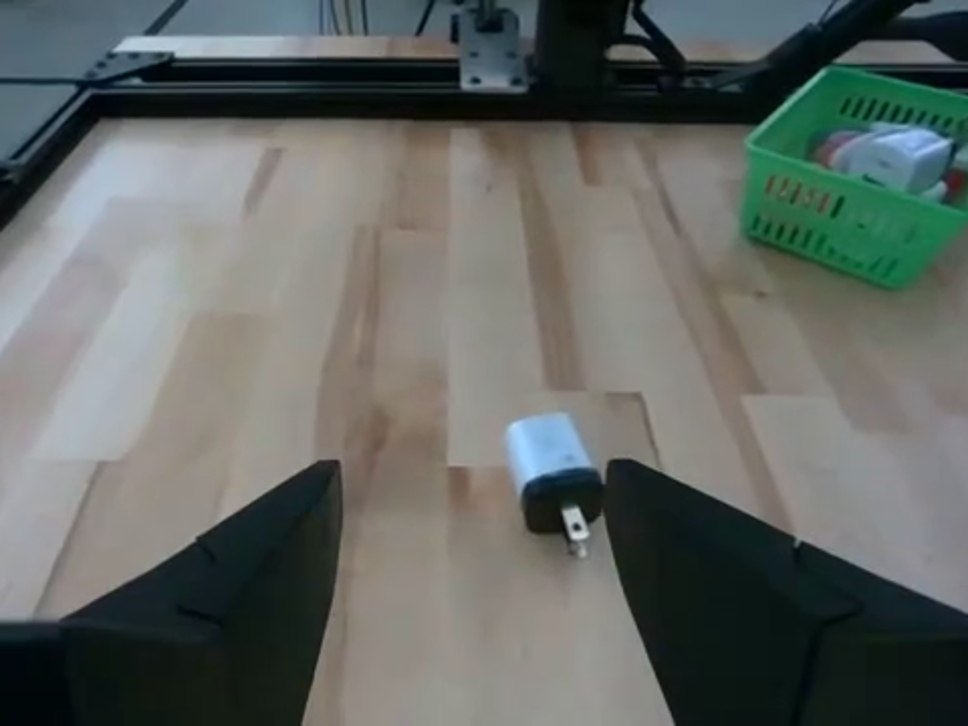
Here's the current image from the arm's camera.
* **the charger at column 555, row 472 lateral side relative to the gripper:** right
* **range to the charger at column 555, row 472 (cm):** 22.8
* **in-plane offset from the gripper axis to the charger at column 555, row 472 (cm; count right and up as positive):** 3.7, -5.7
